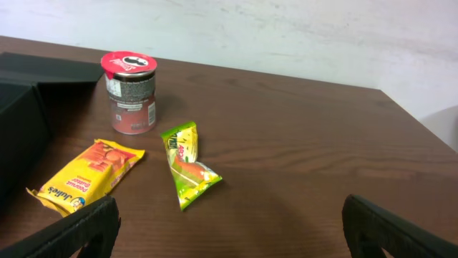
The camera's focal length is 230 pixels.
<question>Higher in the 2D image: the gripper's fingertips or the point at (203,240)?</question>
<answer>In the 2D image, the gripper's fingertips appear higher than the point at (203,240).</answer>
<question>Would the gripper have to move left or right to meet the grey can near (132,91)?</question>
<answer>Left, as far as I can tell.</answer>
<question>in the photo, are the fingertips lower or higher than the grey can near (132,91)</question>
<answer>In the photo, the fingertips appear lower than the grey can near (132,91).</answer>
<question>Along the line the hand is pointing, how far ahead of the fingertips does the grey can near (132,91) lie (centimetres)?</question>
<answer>Estimated 22.3 centimetres.</answer>
